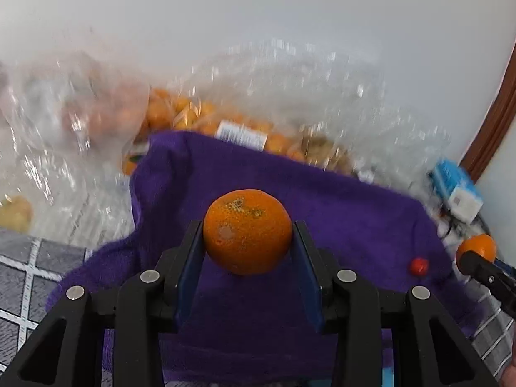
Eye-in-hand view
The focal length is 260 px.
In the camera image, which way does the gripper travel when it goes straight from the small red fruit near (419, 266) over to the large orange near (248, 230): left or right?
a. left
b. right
a

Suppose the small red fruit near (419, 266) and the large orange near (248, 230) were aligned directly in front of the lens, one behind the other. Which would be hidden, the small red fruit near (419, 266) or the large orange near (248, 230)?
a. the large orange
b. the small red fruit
b

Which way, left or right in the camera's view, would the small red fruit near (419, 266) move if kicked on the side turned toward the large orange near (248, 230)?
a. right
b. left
a

